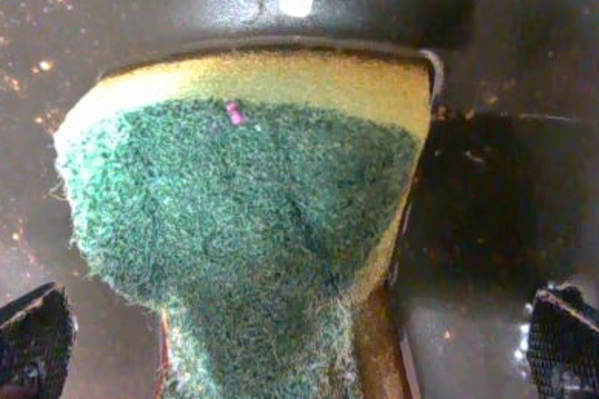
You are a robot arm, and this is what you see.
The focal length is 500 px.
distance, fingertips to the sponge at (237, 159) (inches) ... 1.4
